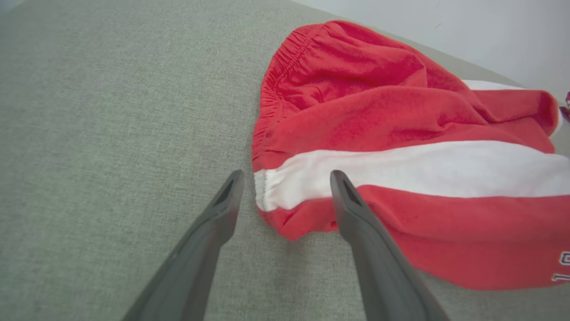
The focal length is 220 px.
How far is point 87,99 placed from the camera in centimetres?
13.3

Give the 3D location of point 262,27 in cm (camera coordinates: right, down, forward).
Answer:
(-2.3, -12.9, 21.9)

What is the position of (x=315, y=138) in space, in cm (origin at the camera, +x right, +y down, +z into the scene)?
(1.7, -0.9, 12.2)

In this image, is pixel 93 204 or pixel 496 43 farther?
pixel 496 43

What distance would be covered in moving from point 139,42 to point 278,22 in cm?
13.8

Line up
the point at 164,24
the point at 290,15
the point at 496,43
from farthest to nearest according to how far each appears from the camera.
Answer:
the point at 496,43, the point at 290,15, the point at 164,24

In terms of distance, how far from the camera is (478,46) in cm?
50.4

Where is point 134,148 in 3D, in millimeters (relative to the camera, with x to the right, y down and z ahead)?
(-86, -3, 122)

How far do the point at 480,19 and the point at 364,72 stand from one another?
527 millimetres

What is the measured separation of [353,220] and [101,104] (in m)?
0.160

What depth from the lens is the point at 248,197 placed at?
0.123 m

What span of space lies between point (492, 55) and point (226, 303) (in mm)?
764

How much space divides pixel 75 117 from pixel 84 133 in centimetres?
1.5

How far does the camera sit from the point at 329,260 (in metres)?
0.113

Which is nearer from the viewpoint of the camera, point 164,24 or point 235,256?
point 235,256

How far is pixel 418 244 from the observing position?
11.6 cm

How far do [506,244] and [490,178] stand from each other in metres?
0.036

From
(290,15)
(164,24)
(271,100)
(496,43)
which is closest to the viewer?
(271,100)

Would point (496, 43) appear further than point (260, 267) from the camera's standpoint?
Yes

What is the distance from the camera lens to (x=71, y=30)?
170 mm

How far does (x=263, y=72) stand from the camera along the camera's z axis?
17.7cm

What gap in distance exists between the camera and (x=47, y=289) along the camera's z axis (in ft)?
0.274

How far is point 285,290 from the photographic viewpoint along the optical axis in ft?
0.338
